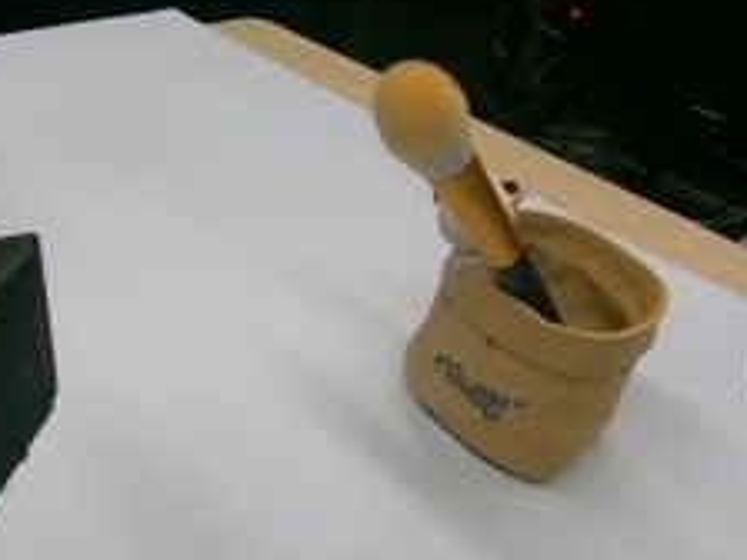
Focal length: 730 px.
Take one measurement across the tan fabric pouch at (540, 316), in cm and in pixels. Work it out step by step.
True span: about 9.7 cm
Opposite edges: (471, 448), (587, 227)
Apparent span = sqrt((587 - 471)^2 + (448 - 227)^2) = 250 px
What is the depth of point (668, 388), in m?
0.323
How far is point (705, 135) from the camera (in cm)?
191.9
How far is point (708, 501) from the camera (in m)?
0.274
